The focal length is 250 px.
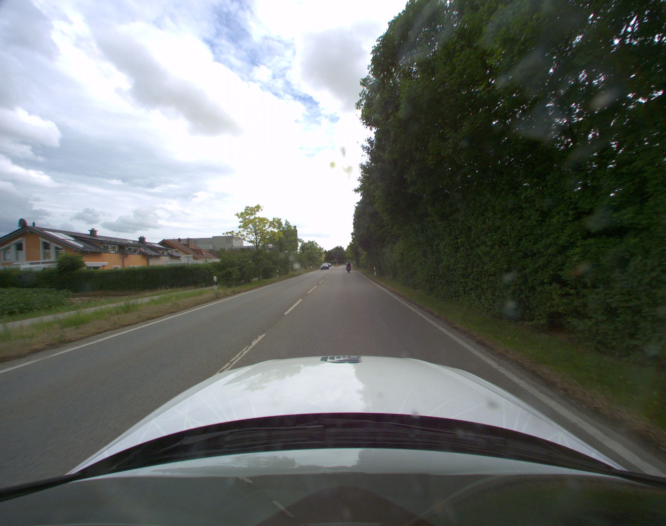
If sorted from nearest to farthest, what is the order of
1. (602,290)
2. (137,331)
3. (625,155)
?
(625,155), (602,290), (137,331)

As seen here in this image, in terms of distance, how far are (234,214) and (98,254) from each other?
18.4 metres

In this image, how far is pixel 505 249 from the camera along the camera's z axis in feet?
18.5

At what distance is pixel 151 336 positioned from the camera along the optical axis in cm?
569

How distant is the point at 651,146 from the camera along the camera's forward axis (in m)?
3.04

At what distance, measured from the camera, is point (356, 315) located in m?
7.02

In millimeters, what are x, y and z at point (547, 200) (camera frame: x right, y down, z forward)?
(3715, -1065, 4414)

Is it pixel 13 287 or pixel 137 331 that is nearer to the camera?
pixel 137 331

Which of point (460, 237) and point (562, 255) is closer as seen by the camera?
point (562, 255)

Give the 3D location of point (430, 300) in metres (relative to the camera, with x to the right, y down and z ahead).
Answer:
(3.46, 1.41, 9.25)

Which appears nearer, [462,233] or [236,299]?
[462,233]

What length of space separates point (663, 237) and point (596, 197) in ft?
3.71

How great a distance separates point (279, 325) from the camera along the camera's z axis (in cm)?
611

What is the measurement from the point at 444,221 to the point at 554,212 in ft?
12.2

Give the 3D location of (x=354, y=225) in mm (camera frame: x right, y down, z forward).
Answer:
(2107, -4341, 30566)

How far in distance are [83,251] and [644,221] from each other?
3762 cm

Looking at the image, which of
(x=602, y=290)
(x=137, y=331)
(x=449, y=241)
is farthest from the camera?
(x=449, y=241)

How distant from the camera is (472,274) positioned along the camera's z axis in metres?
7.11

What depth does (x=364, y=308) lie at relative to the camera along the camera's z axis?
797 cm

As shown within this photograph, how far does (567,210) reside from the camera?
422 centimetres

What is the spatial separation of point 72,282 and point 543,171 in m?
30.6

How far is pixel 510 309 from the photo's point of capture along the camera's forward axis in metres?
5.80

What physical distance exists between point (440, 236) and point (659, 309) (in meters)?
5.74
